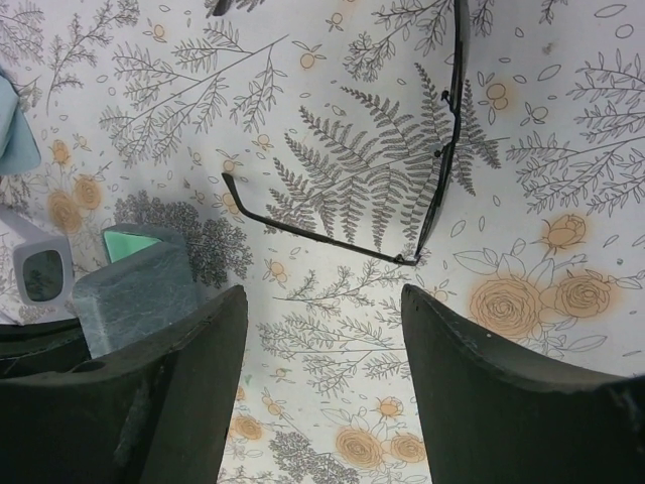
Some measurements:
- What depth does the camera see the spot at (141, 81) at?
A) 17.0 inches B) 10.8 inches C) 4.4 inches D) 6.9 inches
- B)
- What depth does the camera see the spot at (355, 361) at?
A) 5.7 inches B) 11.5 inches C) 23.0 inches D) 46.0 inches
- B)
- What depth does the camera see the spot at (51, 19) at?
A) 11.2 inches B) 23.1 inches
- A)
